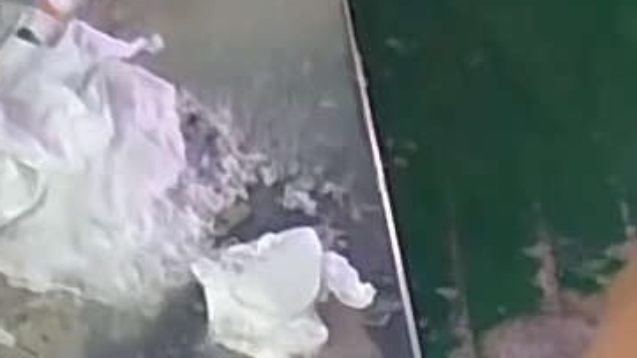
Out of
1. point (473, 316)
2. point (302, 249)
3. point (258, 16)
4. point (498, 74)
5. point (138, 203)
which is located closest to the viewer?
point (302, 249)

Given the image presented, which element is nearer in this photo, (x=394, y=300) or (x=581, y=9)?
(x=394, y=300)

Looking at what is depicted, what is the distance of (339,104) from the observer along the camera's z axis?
17.90 inches

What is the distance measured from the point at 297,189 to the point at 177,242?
51 millimetres

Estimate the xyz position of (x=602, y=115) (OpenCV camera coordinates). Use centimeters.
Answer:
(38.1, -8.5, 150.2)

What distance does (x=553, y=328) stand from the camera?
127.4cm

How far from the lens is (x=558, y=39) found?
5.100 ft

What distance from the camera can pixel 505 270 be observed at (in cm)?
133.5

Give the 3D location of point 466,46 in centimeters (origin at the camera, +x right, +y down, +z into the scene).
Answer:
(21.3, -19.0, 161.0)

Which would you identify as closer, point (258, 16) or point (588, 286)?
point (258, 16)

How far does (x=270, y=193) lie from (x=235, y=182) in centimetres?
1.4

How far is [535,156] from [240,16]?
1.01 metres

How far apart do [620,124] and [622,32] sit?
0.17 m

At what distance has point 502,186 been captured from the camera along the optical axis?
1448mm

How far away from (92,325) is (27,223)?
5.1 centimetres

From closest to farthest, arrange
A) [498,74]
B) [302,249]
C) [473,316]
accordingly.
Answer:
1. [302,249]
2. [473,316]
3. [498,74]

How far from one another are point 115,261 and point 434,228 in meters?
1.02

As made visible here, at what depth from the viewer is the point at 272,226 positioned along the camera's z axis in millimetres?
405

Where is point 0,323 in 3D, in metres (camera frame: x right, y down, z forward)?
(-0.108, 0.049, 0.383)

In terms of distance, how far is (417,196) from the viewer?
4.624ft

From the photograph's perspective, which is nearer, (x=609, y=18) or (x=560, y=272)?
(x=560, y=272)

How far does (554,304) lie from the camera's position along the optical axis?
1.30 meters

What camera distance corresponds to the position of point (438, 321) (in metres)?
1.28
